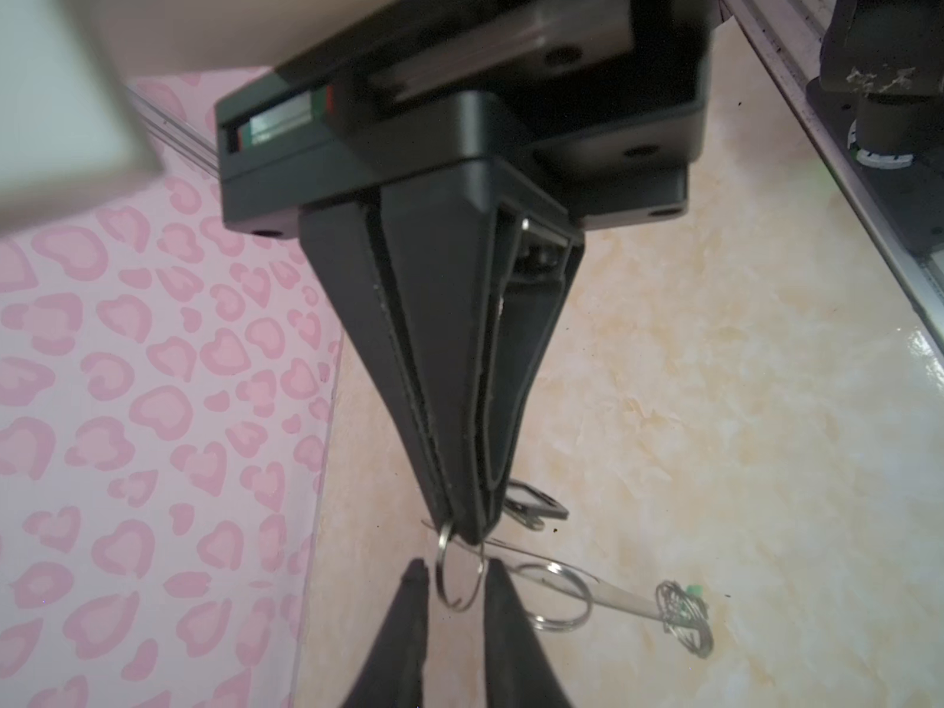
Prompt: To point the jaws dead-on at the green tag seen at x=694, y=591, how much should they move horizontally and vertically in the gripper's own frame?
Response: Right 19.5 centimeters; down 21.0 centimeters.

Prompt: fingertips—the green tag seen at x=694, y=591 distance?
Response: 31.8 centimeters.

